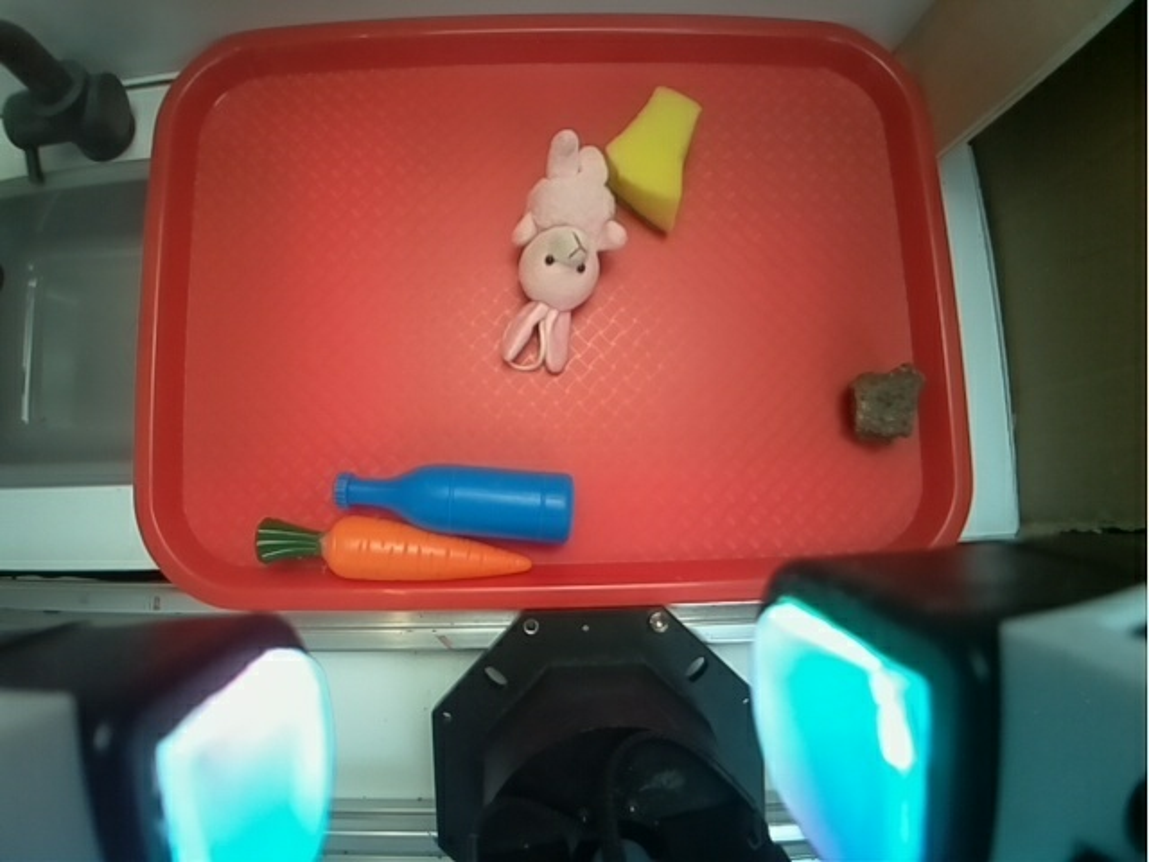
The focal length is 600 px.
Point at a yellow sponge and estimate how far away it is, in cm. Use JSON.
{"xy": [654, 157], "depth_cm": 28.0}
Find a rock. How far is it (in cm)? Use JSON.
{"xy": [885, 403], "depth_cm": 27.4}
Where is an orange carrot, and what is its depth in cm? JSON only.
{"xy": [404, 548], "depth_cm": 27.1}
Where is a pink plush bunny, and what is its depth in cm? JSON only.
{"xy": [562, 248], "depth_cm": 27.4}
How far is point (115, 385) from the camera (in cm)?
29.5
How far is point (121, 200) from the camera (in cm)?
30.3
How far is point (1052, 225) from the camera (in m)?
0.271
